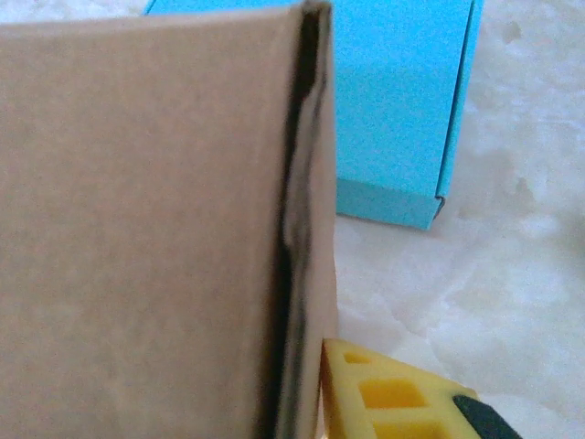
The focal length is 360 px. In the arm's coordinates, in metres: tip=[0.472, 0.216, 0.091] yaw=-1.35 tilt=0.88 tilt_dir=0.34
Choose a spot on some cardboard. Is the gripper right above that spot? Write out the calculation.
Cardboard: pixel (403, 50)
Where the gripper would land: (295, 359)
Error right in the picture ≈ 0.053 m
Error up in the picture ≈ 0.153 m
Picture right, in the arm's axes = (cos(yaw), sin(yaw)) = (cos(-1.35), sin(-1.35)) = (0.219, -0.976)
Picture up, in the arm's axes = (-sin(yaw), cos(yaw)) = (0.976, 0.219)
Move = error right × picture right + error up × picture up = 0.053 × (0.219, -0.976) + 0.153 × (0.976, 0.219) = (0.161, -0.018) m
Goal = tip + move = (0.472, 0.216) + (0.161, -0.018) = (0.633, 0.198) m
Length of the move = √(0.161² + (-0.018)²) = 0.162 m
Lined up (within 0.02 m)? 0.162 ≥ 0.02, so no
